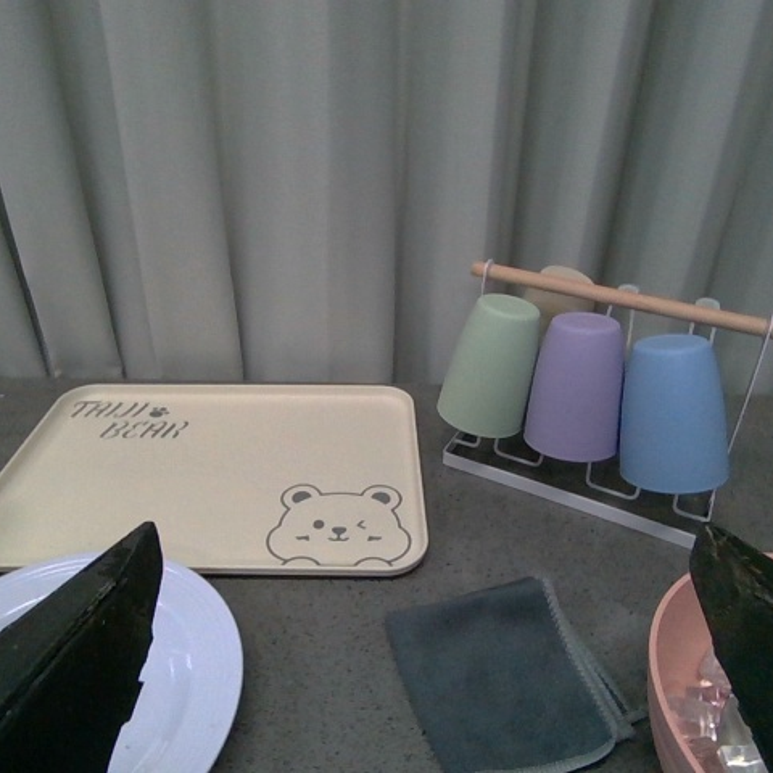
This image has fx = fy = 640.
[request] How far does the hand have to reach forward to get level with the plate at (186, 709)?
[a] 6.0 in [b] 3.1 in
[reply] [a] 6.0 in
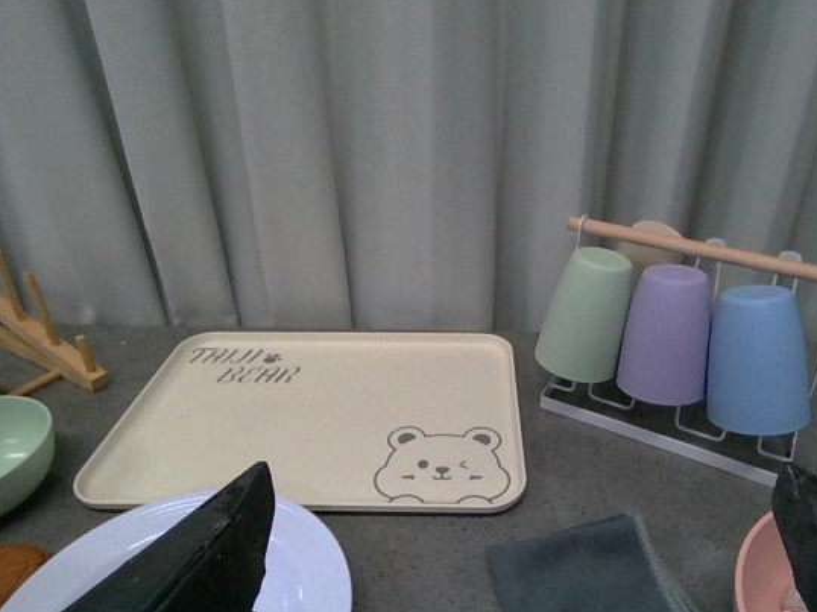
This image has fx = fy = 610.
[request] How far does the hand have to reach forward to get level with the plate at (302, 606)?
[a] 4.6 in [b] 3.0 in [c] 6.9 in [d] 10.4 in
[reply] [c] 6.9 in
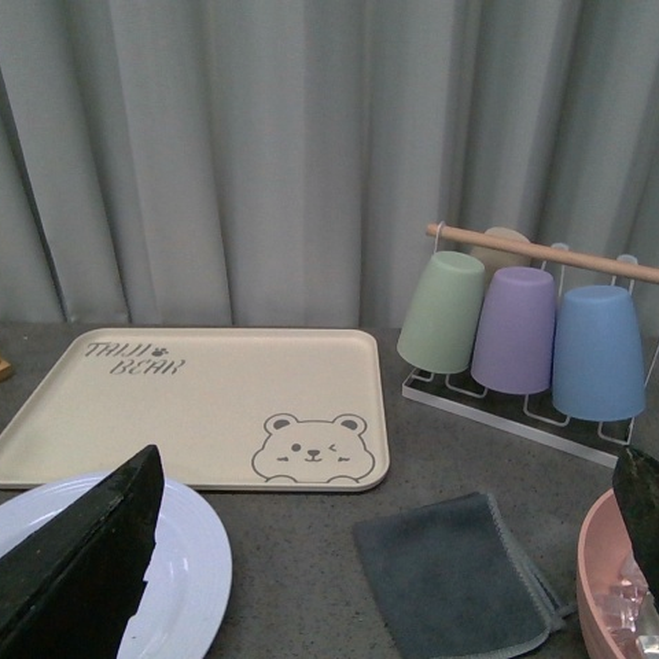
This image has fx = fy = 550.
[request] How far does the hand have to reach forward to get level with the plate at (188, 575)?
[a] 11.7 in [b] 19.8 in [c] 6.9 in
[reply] [c] 6.9 in
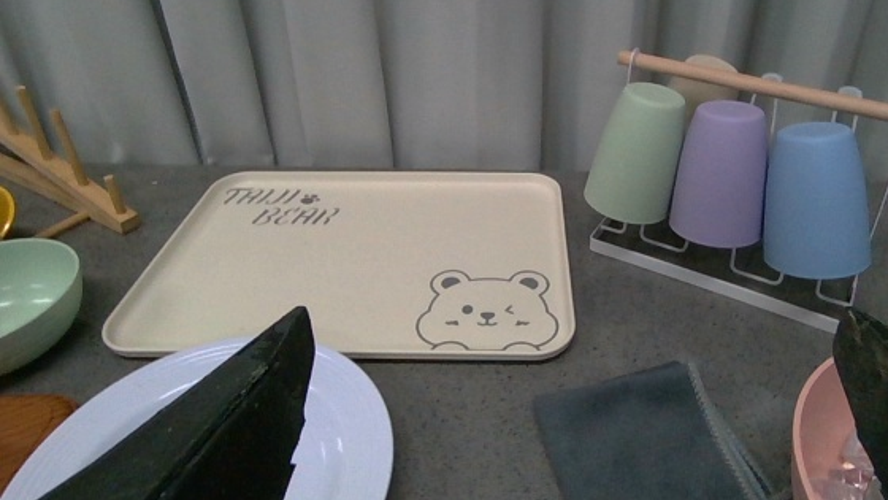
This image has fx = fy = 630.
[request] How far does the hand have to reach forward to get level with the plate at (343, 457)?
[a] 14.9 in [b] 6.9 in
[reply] [b] 6.9 in
